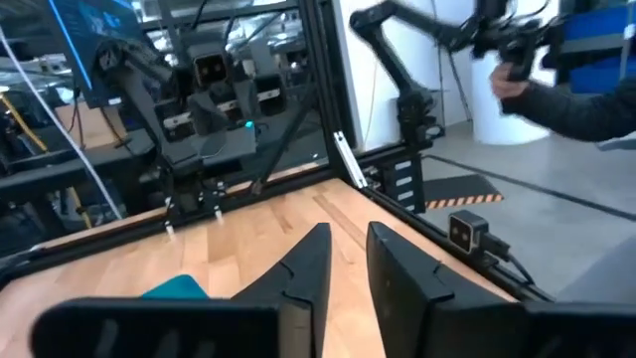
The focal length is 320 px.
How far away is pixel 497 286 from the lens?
1.222 ft

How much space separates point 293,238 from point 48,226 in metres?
2.72

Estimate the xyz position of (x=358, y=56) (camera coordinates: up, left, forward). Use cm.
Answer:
(129.5, -38.0, 328.4)

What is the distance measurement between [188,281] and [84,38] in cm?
75.5

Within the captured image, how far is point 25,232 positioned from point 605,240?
4468 millimetres

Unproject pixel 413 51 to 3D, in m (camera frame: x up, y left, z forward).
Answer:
(1.416, -0.998, 3.447)

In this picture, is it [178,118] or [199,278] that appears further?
[199,278]

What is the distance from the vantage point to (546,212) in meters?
2.05

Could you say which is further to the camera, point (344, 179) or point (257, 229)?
point (344, 179)

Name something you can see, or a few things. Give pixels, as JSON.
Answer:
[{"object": "dark sleeve", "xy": [576, 99]}]

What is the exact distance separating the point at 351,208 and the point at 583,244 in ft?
5.67

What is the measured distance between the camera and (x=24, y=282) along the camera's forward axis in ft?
2.01

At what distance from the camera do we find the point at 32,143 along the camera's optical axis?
84.71 inches

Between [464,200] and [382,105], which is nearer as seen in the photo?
[464,200]

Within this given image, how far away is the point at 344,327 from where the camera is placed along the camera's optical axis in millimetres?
355

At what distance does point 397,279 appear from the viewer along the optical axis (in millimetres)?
74

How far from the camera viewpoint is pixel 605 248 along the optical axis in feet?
5.35

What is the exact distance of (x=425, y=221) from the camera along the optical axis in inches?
20.65
